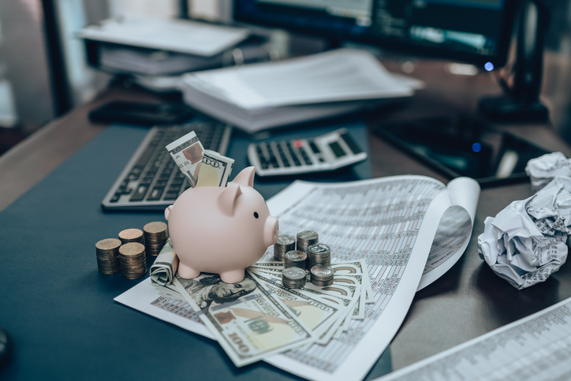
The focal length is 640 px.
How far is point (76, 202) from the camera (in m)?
0.826
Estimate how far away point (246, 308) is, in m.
0.620
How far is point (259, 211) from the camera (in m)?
0.642
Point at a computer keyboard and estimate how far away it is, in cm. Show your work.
Position in the image: (159, 168)
Endpoints: (104, 209), (219, 122)
Span in the image = √((219 - 104)² + (209 - 122)²) = 144 px
True span ≈ 19.9 cm
Distance from the camera = focal length · true span / span in the image = 640 · 19.9 / 144 = 88.4 cm
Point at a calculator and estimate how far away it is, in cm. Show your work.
Position in the image: (306, 154)
Endpoints: (249, 158), (361, 149)
Span in the image = √((361 - 249)² + (158 - 149)²) = 112 px
True span ≈ 16.8 cm
Distance from the camera = focal length · true span / span in the image = 640 · 16.8 / 112 = 96.0 cm
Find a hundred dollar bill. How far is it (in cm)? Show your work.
Position in the image: (244, 317)
Endpoints: (174, 279), (307, 344)
Span in the image = √((307 - 174)² + (344 - 279)²) = 148 px
True span ≈ 14.1 cm
Distance from the camera = focal length · true span / span in the image = 640 · 14.1 / 148 = 61.0 cm
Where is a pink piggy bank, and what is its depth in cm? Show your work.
Position in the image: (221, 228)
Endpoints: (177, 254), (265, 203)
Span in the image = √((265 - 177)² + (254 - 203)²) = 102 px
True span ≈ 10.2 cm
Distance from the camera = focal length · true span / span in the image = 640 · 10.2 / 102 = 64.0 cm
